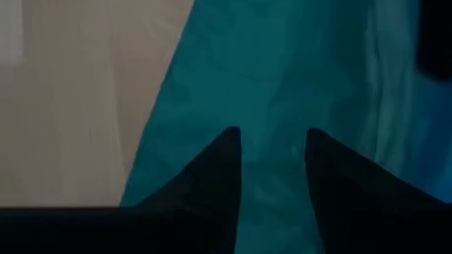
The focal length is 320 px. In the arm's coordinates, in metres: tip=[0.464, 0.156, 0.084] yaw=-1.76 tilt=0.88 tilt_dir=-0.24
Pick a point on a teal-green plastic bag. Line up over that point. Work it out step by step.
Teal-green plastic bag: at (293, 60)
Where the gripper would land: (256, 190)
Offset right in the picture ~ 0.024 m
Offset up in the picture ~ 0.079 m
Picture right, in the arm's axes = (cos(yaw), sin(yaw)) = (cos(-1.76), sin(-1.76)) = (-0.188, -0.982)
Picture up, in the arm's axes = (-sin(yaw), cos(yaw)) = (0.982, -0.188)
Move = offset right * picture right + offset up * picture up = 0.024 * (-0.188, -0.982) + 0.079 * (0.982, -0.188) = (0.073, -0.038) m
Goal = tip + move = (0.464, 0.156) + (0.073, -0.038) = (0.537, 0.118) m
Length of the move = sqrt(0.073**2 + (-0.038)**2) = 0.082 m
Lined up before the move (within 0.02 m)? 0.082 >= 0.02, so no
